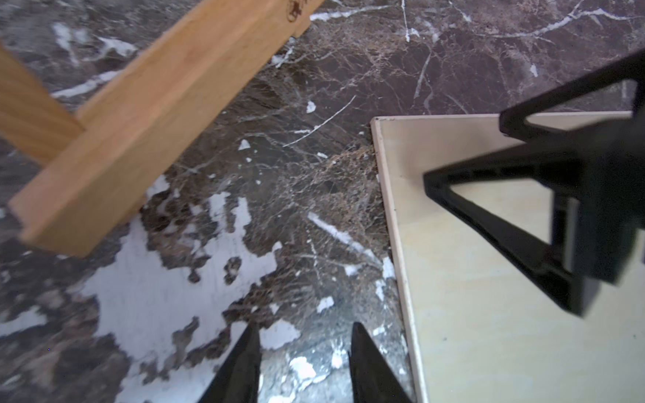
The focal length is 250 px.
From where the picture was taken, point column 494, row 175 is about 11.4 cm away.
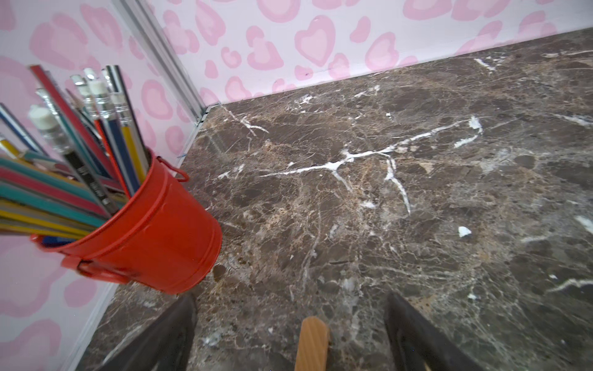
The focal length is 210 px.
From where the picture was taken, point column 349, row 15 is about 34.4 cm away.
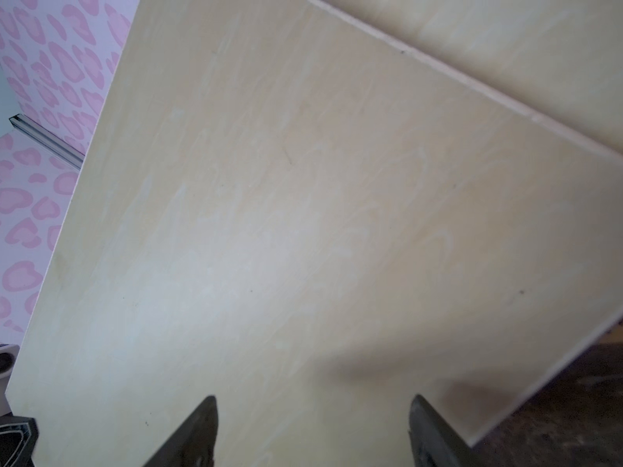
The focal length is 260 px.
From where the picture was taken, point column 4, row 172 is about 71.5 cm away.
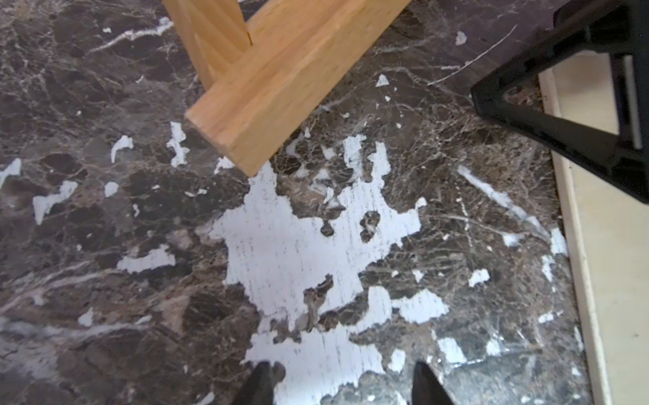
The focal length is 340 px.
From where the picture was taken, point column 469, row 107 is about 17.7 cm away.
